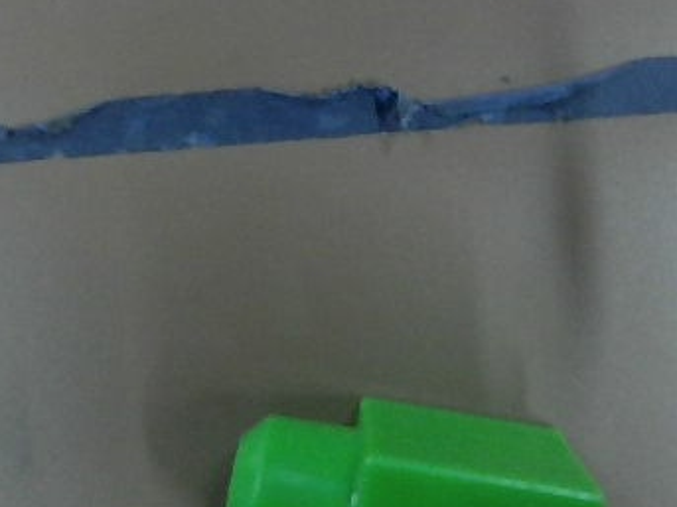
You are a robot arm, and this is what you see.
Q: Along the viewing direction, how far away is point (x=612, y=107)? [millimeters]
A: approx. 166 millimeters
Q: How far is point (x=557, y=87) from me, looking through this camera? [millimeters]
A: approx. 165 millimeters
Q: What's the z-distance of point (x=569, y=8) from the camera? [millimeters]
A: approx. 163 millimeters
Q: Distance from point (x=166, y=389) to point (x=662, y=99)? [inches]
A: approx. 4.2 inches
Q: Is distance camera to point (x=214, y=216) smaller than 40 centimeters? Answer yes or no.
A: yes
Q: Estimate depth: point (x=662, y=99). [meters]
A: approx. 0.166 meters
